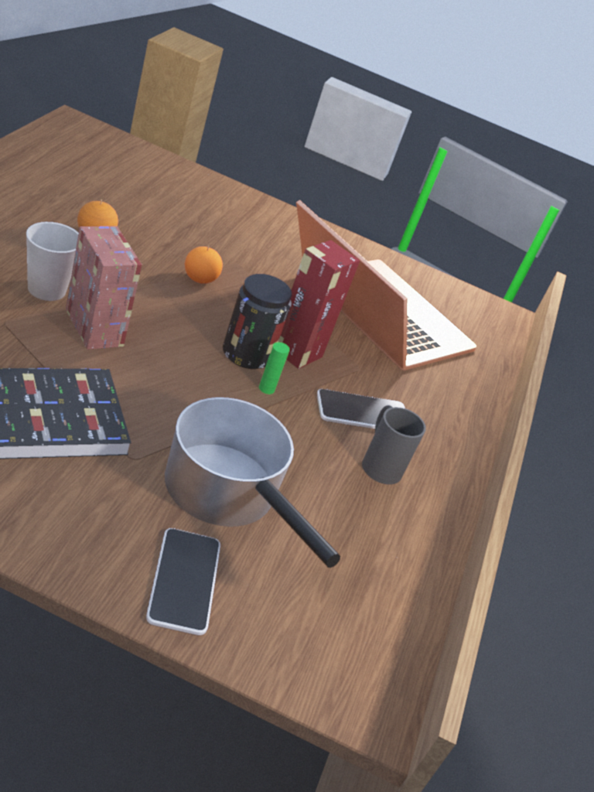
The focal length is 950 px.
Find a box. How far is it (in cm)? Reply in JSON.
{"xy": [102, 286], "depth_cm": 146.7}
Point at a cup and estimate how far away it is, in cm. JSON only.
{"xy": [49, 264], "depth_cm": 155.5}
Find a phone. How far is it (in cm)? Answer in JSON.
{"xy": [184, 582], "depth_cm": 122.8}
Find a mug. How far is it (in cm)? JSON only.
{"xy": [393, 445], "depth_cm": 145.4}
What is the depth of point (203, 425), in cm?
141.7
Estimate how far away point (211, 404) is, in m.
1.393
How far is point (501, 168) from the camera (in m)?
2.794
